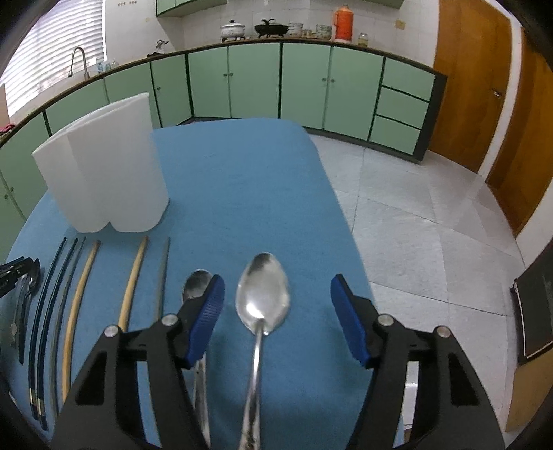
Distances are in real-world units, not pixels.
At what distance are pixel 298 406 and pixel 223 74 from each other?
2.018 meters

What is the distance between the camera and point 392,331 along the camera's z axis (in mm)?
65

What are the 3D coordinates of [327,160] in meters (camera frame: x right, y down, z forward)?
(0.311, -0.424, 1.304)

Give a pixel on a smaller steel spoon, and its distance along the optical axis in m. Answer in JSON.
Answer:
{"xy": [196, 283], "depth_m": 0.137}

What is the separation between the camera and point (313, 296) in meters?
0.146

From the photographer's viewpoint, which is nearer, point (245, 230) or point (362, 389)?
point (362, 389)

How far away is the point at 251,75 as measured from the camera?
4.544 feet

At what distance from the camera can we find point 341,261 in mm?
168

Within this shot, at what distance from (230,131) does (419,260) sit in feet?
2.911

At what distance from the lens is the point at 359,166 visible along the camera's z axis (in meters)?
1.284

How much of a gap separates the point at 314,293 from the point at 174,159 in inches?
10.59

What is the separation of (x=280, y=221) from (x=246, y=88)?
5.720ft

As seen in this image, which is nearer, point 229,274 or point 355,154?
point 229,274

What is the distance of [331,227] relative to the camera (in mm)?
194

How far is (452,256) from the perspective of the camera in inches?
31.08

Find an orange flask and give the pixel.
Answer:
(342, 22)

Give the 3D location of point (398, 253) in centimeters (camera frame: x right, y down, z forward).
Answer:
(51.4, 11.8, 80.6)

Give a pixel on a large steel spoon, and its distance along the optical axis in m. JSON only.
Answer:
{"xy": [262, 294], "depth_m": 0.131}

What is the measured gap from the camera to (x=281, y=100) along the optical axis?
1.475m
